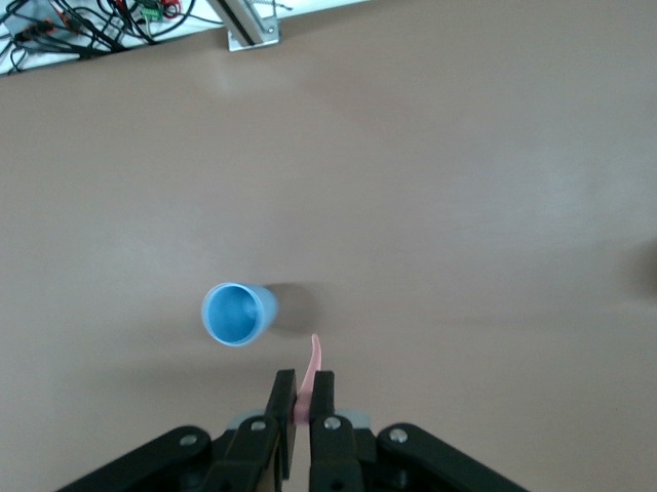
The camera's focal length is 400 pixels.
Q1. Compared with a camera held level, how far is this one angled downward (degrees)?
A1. 79

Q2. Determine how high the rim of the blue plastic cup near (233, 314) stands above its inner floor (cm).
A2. 9

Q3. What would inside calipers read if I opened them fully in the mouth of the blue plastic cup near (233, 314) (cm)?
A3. 7

